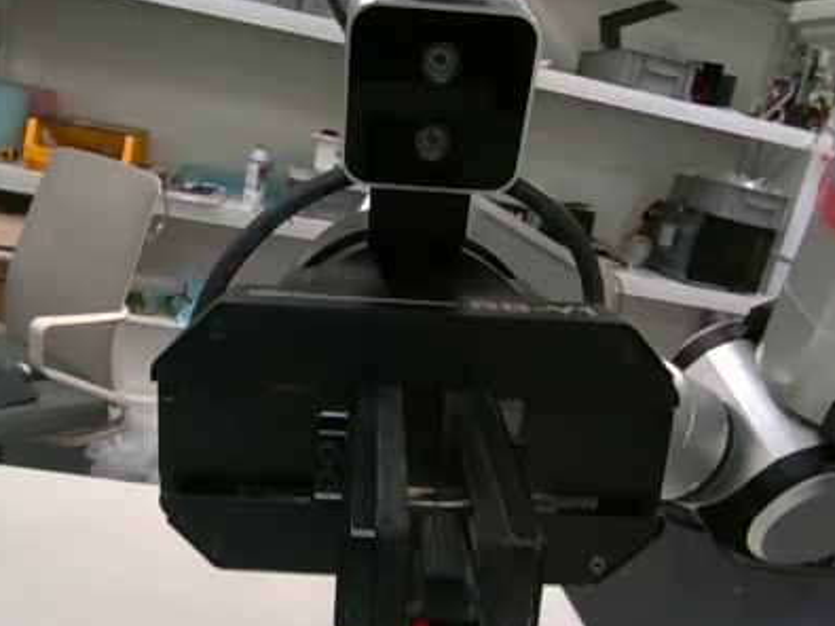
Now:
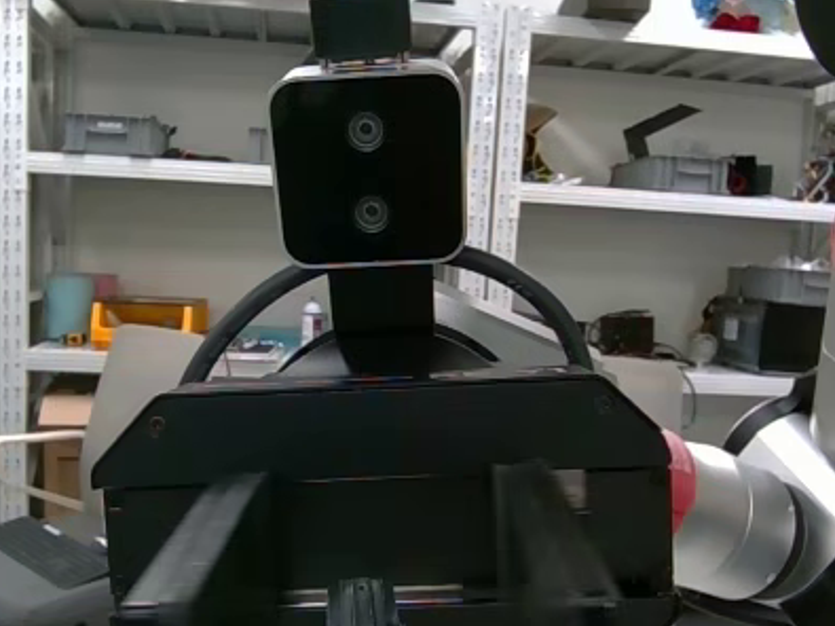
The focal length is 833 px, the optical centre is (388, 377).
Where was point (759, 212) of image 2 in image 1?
[717, 123]
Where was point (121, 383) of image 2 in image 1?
[56, 211]
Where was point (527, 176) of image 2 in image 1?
hidden
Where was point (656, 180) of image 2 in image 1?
[623, 75]
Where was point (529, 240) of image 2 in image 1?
hidden
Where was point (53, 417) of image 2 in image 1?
out of view
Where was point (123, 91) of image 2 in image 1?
out of view
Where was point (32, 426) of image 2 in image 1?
out of view
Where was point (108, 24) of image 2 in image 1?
out of view
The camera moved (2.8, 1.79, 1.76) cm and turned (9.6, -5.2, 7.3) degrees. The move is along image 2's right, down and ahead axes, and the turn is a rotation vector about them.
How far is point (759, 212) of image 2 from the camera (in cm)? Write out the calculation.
Match in image 1: (717, 123)
Lens distortion: small
With the camera's turn undone = (717, 123) rotated by (-9.6, 5.2, -7.3) degrees = (766, 219)
Disparity in x = 766 − 759 = 7 px, too small to triangulate
Estimated depth ≈ 285.0 cm
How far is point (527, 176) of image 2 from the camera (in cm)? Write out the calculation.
Match in image 1: hidden, so can't triangulate
Estimated depth ≈ 286.5 cm
